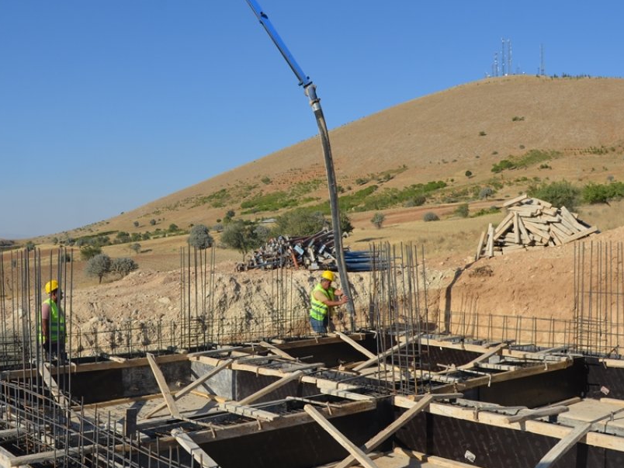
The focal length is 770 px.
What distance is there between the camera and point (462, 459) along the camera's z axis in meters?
6.46

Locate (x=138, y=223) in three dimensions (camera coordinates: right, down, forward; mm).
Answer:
(-13638, -793, 59515)

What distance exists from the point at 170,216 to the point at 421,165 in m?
20.5

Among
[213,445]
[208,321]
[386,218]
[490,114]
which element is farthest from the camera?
[490,114]

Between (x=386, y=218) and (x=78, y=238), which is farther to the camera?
(x=78, y=238)

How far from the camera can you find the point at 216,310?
12.6 m

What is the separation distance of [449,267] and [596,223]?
4338mm

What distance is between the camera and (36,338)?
6.14 metres

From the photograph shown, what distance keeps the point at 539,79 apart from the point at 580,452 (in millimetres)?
72246

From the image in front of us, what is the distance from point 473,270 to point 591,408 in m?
5.04

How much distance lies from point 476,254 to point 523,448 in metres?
9.02

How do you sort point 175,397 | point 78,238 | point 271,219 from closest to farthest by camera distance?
1. point 175,397
2. point 271,219
3. point 78,238

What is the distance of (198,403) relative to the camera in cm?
898

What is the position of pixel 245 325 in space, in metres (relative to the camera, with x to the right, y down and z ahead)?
(-1.07, 1.48, 12.31)

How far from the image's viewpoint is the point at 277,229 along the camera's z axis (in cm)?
2563

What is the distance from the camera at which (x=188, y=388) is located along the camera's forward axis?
7859 mm

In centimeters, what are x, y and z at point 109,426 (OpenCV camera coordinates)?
(-118, 112, 440)

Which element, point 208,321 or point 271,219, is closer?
point 208,321

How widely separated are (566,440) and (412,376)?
92.9 inches

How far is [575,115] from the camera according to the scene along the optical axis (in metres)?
58.0

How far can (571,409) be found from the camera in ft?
27.8

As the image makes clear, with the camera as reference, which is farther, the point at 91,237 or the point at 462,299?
the point at 91,237

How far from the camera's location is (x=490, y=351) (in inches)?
350
